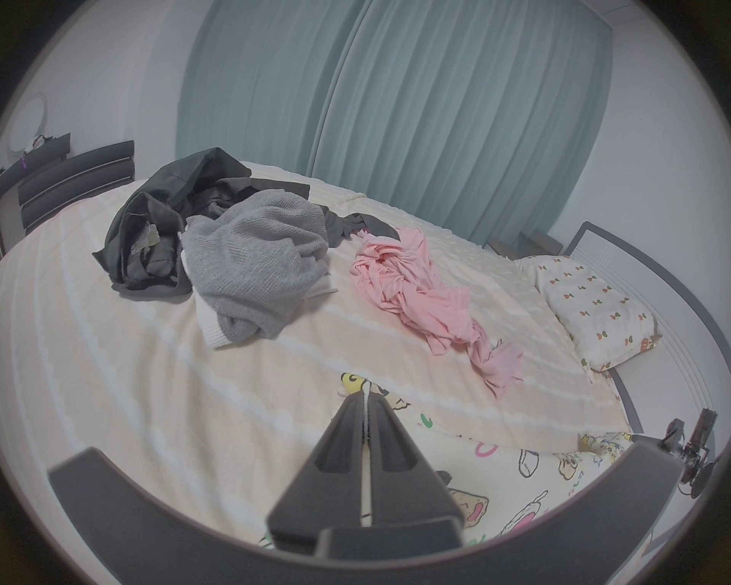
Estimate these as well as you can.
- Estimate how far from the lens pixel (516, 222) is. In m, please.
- 1.14m.
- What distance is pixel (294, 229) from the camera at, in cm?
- 24cm.
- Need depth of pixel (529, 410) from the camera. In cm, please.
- 21cm.
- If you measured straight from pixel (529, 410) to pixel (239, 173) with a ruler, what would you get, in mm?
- 659mm.
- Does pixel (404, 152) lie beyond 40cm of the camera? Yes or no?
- Yes.
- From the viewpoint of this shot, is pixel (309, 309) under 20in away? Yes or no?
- Yes.
